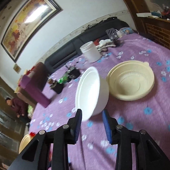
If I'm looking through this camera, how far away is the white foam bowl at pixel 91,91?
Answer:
27 cm
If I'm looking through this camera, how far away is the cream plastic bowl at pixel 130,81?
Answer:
24 cm
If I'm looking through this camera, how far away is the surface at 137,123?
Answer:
15 cm
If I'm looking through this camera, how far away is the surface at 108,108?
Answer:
22 cm
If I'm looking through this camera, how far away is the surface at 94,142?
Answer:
18 cm
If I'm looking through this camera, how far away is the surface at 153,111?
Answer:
14 cm
